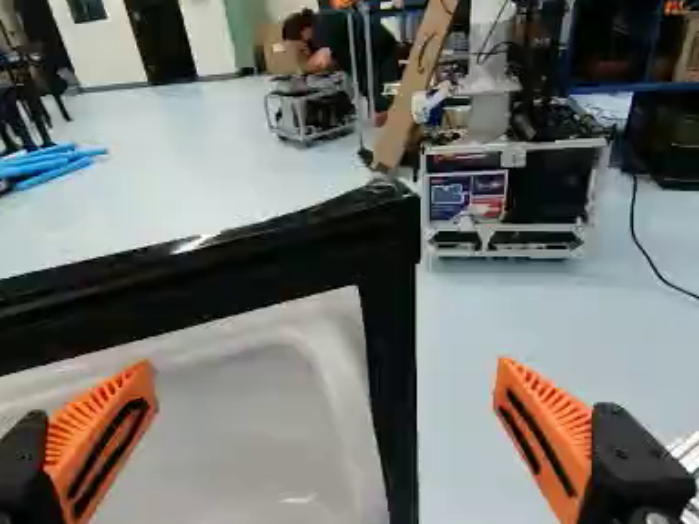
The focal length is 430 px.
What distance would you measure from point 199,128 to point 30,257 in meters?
2.34

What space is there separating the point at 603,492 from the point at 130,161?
378.7 centimetres

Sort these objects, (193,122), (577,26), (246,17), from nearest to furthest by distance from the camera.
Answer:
1. (577,26)
2. (193,122)
3. (246,17)

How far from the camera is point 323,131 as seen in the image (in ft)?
10.43

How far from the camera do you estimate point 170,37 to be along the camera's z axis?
625.6cm

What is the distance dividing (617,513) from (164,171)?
3293 millimetres

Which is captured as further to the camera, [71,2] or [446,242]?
[71,2]

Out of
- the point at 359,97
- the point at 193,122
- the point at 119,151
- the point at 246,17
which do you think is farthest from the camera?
the point at 246,17

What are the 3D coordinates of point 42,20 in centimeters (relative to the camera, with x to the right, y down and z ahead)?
(-462.8, -363.6, 634.3)

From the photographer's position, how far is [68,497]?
0.380ft

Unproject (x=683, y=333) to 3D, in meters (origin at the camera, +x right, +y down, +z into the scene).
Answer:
(0.912, 0.199, 1.230)

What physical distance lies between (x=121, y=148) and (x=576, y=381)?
3886 millimetres

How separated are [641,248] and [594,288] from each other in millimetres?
343

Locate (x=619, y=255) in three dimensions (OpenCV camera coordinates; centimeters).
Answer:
(95.0, -2.0, 158.7)

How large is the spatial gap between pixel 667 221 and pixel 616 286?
56.2 cm

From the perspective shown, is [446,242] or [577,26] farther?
[577,26]

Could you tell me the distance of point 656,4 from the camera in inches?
76.69

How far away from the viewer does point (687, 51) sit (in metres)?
1.91

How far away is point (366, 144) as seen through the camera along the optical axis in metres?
2.83

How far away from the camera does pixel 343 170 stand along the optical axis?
8.760 ft

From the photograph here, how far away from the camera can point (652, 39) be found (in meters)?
1.98

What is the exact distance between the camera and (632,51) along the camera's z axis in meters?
2.12

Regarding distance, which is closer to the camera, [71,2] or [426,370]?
[426,370]
